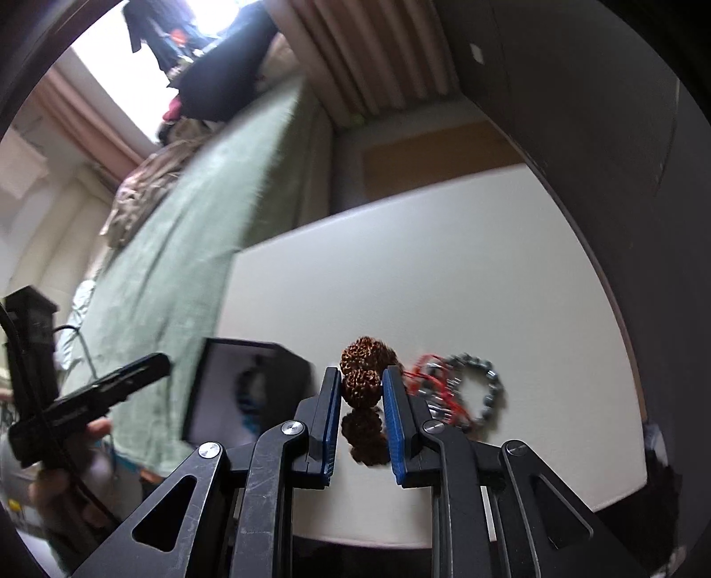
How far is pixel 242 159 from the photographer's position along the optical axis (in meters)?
0.655

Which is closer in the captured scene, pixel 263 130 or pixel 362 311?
pixel 362 311

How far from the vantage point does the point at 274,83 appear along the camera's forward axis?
1165 millimetres

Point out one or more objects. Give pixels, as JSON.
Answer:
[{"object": "grey bead bracelet", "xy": [484, 387]}, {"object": "brown seed-bead bracelet", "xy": [362, 382]}]

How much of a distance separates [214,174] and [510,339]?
0.893m

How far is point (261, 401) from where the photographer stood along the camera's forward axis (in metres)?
0.192

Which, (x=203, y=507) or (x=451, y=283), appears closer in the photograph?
(x=203, y=507)

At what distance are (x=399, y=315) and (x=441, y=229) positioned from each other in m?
0.105

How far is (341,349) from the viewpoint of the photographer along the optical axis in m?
0.255

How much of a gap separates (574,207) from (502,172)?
62.3cm

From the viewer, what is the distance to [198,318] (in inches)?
14.59

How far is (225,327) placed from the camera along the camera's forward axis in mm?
334

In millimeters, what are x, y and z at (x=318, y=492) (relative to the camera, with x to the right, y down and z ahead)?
(-35, 161, 195)

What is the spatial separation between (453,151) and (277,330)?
3.600 ft

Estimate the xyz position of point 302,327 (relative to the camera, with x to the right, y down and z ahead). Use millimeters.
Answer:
(-60, 23, 285)

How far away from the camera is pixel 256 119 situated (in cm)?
88.1

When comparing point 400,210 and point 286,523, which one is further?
point 400,210

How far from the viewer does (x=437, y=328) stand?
229mm
